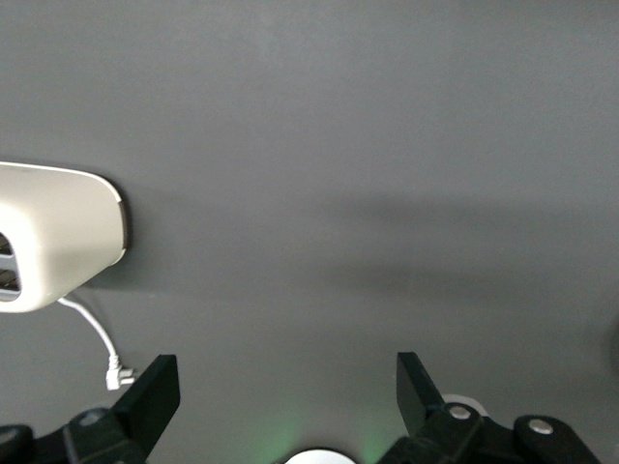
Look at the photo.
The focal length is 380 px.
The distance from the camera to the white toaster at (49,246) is 0.38 m.
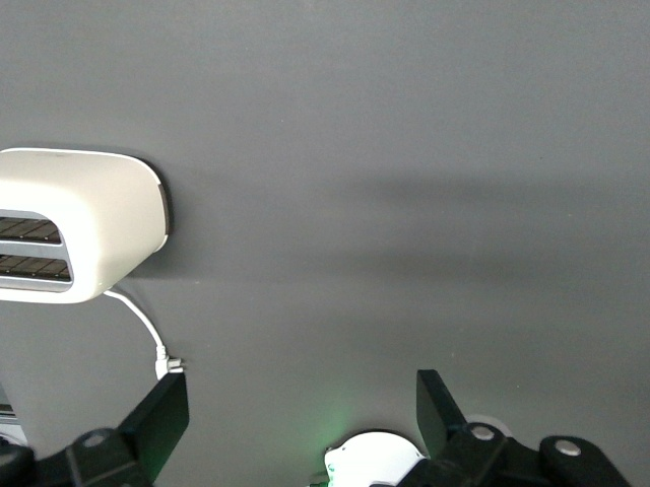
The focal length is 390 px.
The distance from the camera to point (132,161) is 0.48 m.
